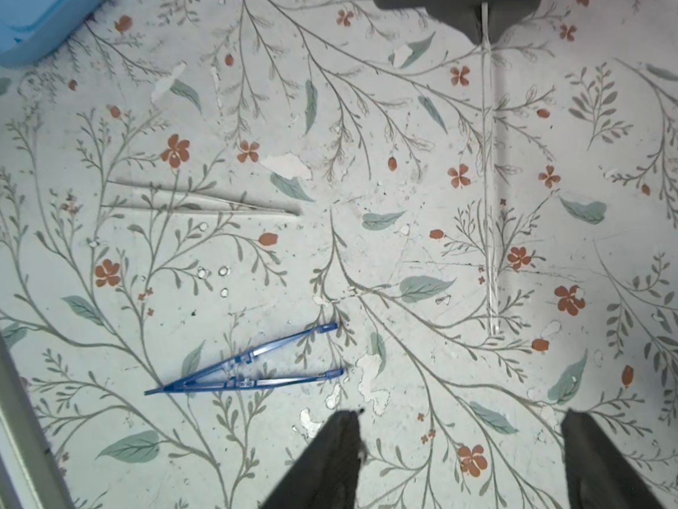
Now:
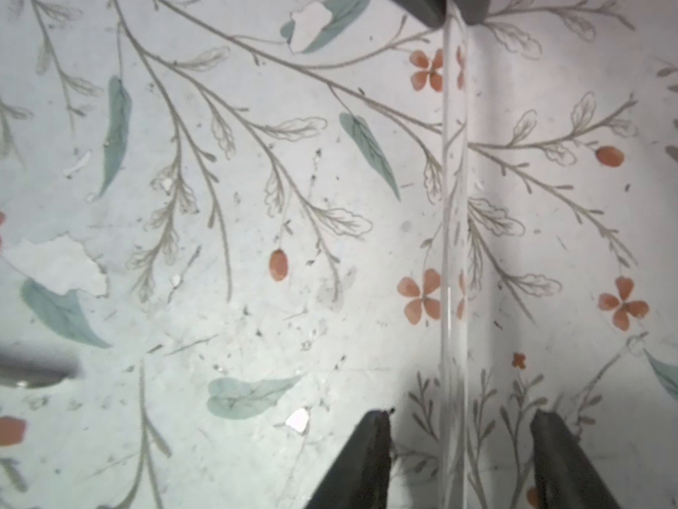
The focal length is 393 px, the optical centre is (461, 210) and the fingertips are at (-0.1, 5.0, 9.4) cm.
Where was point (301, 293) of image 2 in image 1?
[403, 175]
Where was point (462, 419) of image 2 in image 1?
[478, 227]
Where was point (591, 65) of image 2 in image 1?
[534, 73]
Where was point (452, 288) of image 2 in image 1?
[472, 172]
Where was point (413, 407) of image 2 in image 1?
[456, 222]
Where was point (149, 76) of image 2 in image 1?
[325, 79]
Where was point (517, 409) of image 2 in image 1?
[503, 222]
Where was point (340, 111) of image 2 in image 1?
[418, 95]
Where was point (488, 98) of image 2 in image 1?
[487, 88]
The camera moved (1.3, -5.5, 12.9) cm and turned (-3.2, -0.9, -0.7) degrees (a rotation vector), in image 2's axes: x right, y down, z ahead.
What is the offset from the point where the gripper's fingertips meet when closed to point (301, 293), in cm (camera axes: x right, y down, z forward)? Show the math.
Same point in image 1: (403, 175)
Lens distortion: small, but non-square pixels can throw off triangulation
Estimated depth ≈ 11.0 cm
Right of the camera = (x - centre x) * depth / focal length = (301 - 461) * 11.0 / 393 = -4.5 cm
Down from the camera = (y - centre y) * depth / focal length = (293 - 210) * 11.0 / 393 = 2.3 cm
Offset = (right, down, depth) - fingertips = (-4.5, 2.3, 11.0) - (-0.1, 5.0, 9.4) = (-4.4, -2.7, 1.6) cm
Between the fingers? no
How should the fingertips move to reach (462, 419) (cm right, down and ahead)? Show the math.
Same point in image 1: (478, 227)
Lens distortion: small
With the camera's turn undone = (478, 227) rotated by (3.2, 0.9, 0.7) degrees = (484, 205)
Disparity in y = 205 - 419 = -214 px
Pixels from centre = 205 - 210 = -5 px
Depth = (focal length * move down - pixels from centre * move ahead) / disparity = (393 * (-5.5) - (-5) * 12.9) / (-214) = (-2161.5 - (-64.5)) / (-214) = -2097 / (-214) = 9.8 cm
Right of the camera ≈ 0.0 cm
Down from the camera ≈ 4.9 cm
Offset = (right, down, depth) - fingertips = (0.0, 4.9, 9.8) - (-0.1, 5.0, 9.4) = (0.1, -0.1, 0.4) cm
Between the fingers? yes
